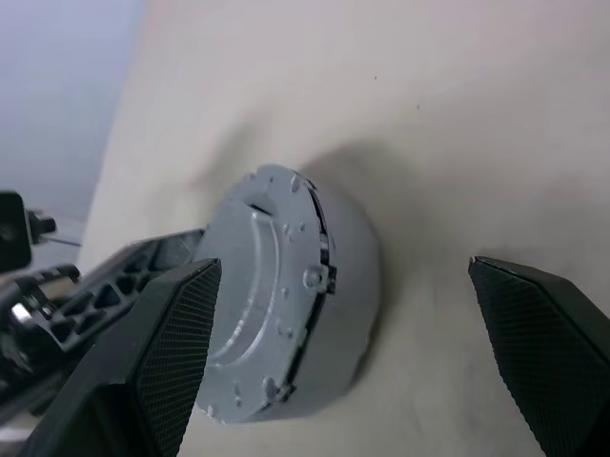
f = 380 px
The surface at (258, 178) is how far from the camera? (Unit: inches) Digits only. 5.6
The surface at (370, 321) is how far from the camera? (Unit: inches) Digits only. 4.7
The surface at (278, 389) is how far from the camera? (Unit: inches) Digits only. 4.1
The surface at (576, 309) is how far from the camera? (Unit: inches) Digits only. 2.6
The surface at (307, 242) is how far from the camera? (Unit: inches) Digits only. 4.4
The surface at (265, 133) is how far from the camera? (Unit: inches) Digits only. 8.4
